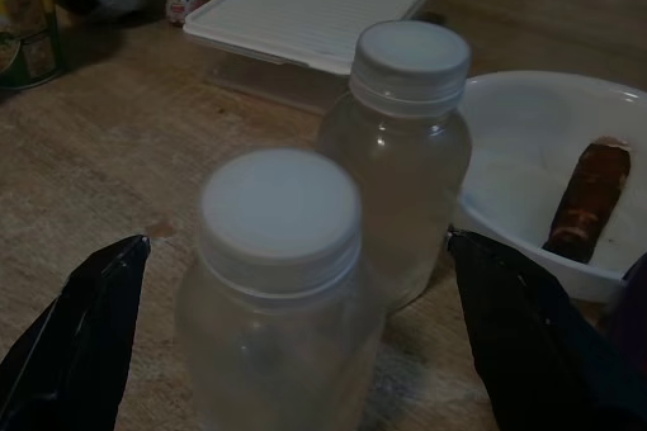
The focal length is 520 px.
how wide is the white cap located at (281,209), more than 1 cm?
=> Yes.
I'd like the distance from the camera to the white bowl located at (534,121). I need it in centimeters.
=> Close to 30.9 cm.
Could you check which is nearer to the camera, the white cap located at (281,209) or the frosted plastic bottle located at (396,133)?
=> Should be the white cap.
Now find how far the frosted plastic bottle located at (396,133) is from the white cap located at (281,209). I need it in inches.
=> Straight line: 2.8 in.
